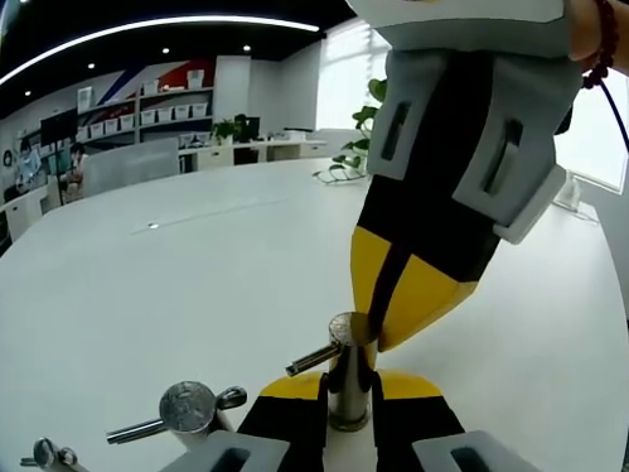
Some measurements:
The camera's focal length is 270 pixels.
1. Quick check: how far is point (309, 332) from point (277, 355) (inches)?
1.2
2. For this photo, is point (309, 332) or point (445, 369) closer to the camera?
point (445, 369)
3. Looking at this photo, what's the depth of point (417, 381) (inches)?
3.3
